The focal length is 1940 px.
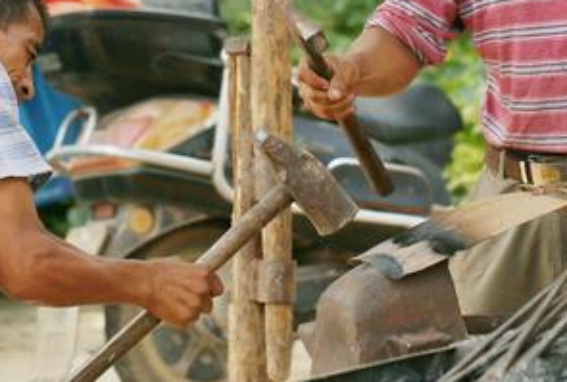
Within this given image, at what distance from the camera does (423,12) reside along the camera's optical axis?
427 cm

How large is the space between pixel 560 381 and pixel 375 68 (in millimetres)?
1014

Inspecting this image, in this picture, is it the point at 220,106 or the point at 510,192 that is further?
the point at 220,106

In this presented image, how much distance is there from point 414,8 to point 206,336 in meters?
2.06

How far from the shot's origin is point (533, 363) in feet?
11.6

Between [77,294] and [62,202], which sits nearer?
[77,294]

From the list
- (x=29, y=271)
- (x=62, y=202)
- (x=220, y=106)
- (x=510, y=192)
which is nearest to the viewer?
(x=29, y=271)

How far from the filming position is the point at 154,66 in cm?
619

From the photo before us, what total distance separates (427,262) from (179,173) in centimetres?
209

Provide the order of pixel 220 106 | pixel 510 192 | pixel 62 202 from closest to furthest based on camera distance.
1. pixel 510 192
2. pixel 220 106
3. pixel 62 202

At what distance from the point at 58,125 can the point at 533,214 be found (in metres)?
3.82

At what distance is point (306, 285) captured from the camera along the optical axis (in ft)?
19.2

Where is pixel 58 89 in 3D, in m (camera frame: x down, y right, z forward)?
(-0.34, -0.74, 6.39)

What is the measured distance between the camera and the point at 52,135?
7356 mm

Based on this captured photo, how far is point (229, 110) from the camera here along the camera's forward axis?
222 inches

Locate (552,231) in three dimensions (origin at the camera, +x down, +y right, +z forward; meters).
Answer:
(0.09, 0.58, 4.23)

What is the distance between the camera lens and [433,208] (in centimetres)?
597

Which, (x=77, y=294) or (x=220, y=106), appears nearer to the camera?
(x=77, y=294)

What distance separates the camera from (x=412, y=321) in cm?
389

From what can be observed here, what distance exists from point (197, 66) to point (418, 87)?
727mm

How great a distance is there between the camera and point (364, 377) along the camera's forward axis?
11.7ft

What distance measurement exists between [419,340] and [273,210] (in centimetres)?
47

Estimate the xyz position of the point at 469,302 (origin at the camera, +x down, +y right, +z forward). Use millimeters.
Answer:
(250, 419, 4409)
